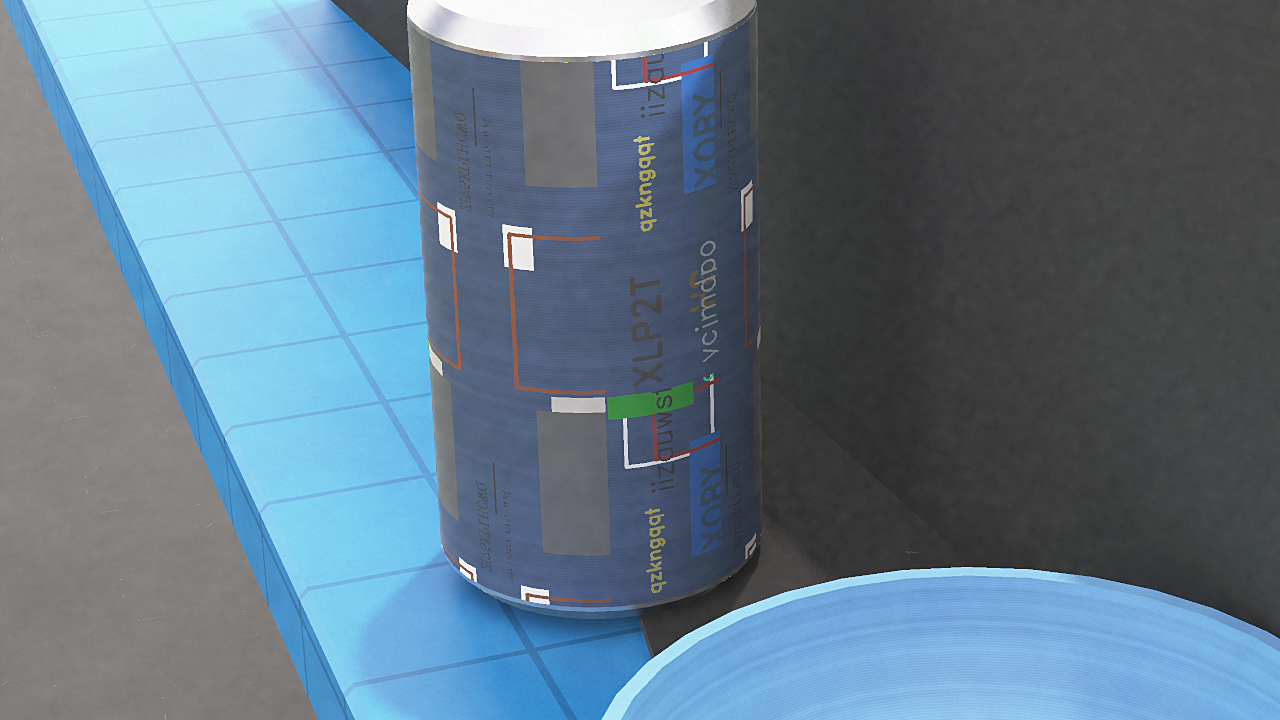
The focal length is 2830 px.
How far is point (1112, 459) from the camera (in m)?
0.514
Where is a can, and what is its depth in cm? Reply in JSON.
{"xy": [591, 295], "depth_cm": 52.5}
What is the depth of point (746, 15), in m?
0.524
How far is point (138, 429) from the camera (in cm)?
268.5
